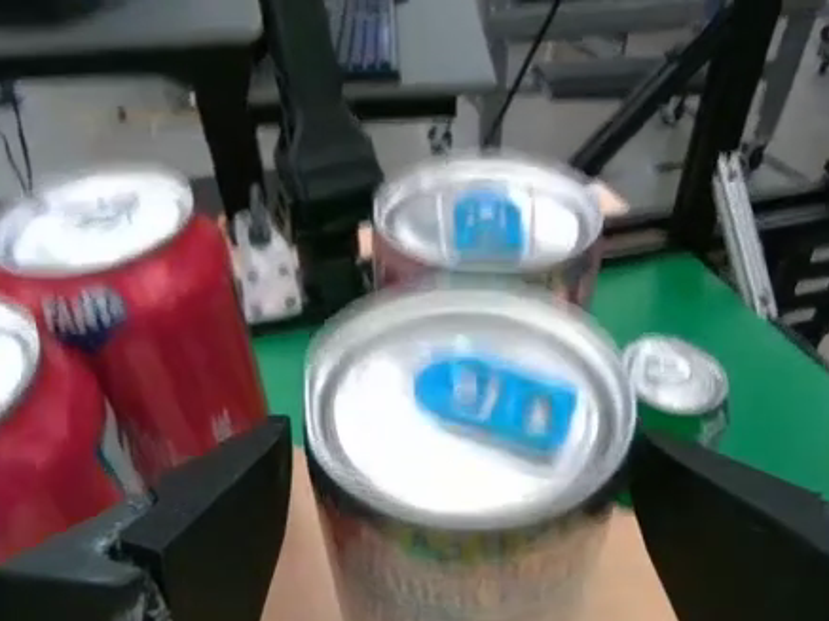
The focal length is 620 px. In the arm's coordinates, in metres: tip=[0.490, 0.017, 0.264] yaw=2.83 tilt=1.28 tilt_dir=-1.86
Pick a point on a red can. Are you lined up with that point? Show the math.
Red can: at (107, 255)
Where the gripper would land if lowered vertically: (462, 455)
Offset right in the picture ~ -0.086 m
Offset up in the picture ~ 0.062 m
Picture right, in the arm's axes = (cos(yaw), sin(yaw)) = (cos(2.83), sin(2.83)) = (-0.952, 0.307)
Picture up, in the arm's axes = (-sin(yaw), cos(yaw)) = (-0.307, -0.952)
Move = offset right * picture right + offset up * picture up = -0.086 * (-0.952, 0.307) + 0.062 * (-0.307, -0.952) = (0.063, -0.085) m
Goal = tip + move = (0.490, 0.017) + (0.063, -0.085) = (0.553, -0.068) m
Distance to move = sqrt(0.063**2 + (-0.085)**2) = 0.106 m
Lined up (within 0.02 m)? 0.106 >= 0.02, so no
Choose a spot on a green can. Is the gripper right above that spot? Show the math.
Green can: at (680, 380)
Where the gripper would land if lowered vertically: (462, 455)
Offset right in the picture ~ 0.123 m
Offset up in the picture ~ 0.168 m
Picture right, in the arm's axes = (cos(yaw), sin(yaw)) = (cos(2.83), sin(2.83)) = (-0.952, 0.307)
Picture up, in the arm's axes = (-sin(yaw), cos(yaw)) = (-0.307, -0.952)
Move = offset right * picture right + offset up * picture up = 0.123 * (-0.952, 0.307) + 0.168 * (-0.307, -0.952) = (-0.169, -0.122) m
Goal = tip + move = (0.490, 0.017) + (-0.169, -0.122) = (0.321, -0.105) m
Distance to move = sqrt((-0.169)**2 + (-0.122)**2) = 0.208 m
Lined up (within 0.02 m)? 0.208 >= 0.02, so no
